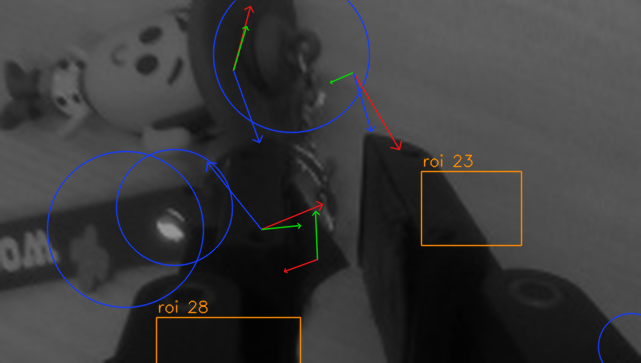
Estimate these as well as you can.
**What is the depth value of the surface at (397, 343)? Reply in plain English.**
The surface at (397, 343) has a depth from the camera of 3.3 in.

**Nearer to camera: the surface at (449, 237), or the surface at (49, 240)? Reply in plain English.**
Comparing the surface at (449, 237) and the surface at (49, 240), the smaller distance from the camera belongs to the surface at (449, 237).

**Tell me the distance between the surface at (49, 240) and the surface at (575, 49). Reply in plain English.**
The surface at (575, 49) lies at a distance from the surface at (49, 240) of about 4.9 in.

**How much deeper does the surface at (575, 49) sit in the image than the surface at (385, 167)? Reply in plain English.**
The camera's distance to the surface at (575, 49) is greater than its distance to the surface at (385, 167) by 1.8 in.

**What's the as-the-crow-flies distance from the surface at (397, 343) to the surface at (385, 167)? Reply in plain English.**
The 3D distance between the surface at (397, 343) and the surface at (385, 167) comes to 1.0 in.

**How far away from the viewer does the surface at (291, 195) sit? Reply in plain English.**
The surface at (291, 195) has a depth from the camera of 3.7 in.

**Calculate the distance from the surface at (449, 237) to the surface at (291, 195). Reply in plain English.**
The vector from the surface at (449, 237) to the surface at (291, 195) has a length of 1.0 in.

